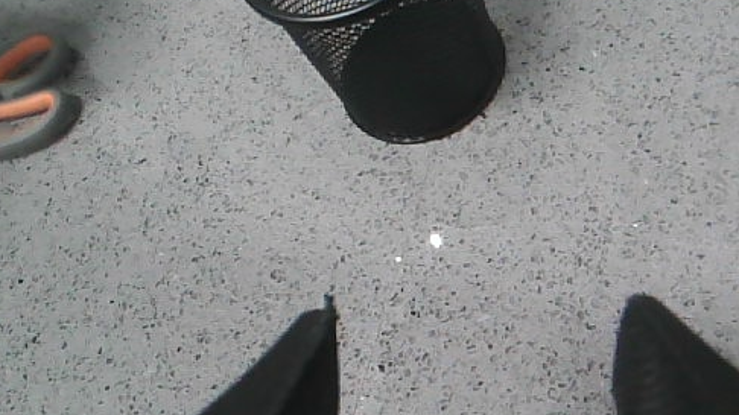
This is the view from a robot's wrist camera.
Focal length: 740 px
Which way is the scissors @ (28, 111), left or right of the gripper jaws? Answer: left
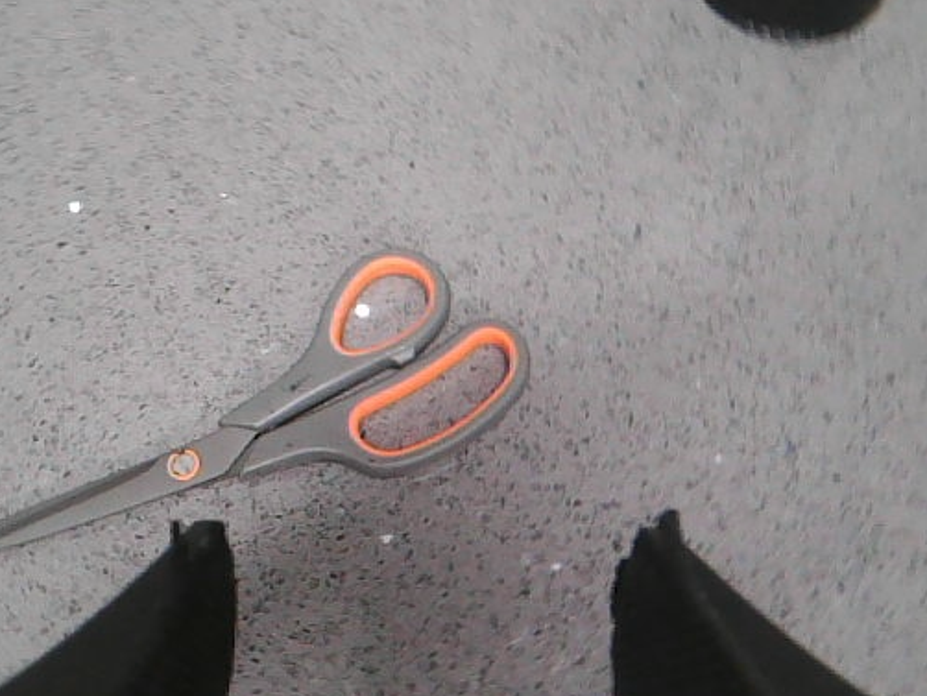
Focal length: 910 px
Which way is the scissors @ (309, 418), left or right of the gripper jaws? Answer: left
